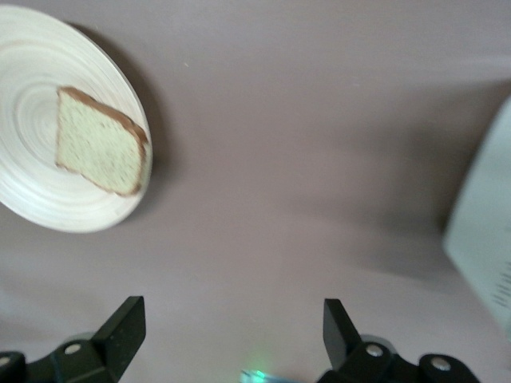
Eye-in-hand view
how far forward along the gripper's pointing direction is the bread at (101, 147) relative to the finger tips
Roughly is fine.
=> About 26 cm, forward only.
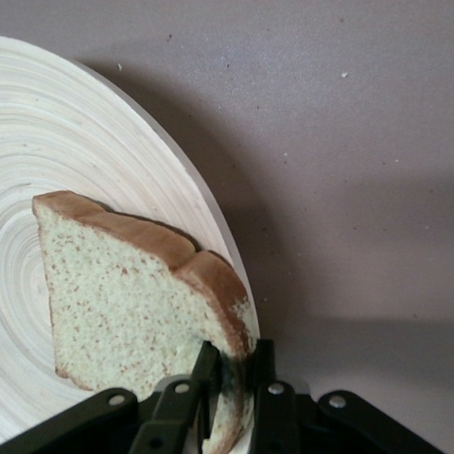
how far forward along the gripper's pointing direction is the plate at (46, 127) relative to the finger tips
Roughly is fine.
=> About 3 cm, forward only.
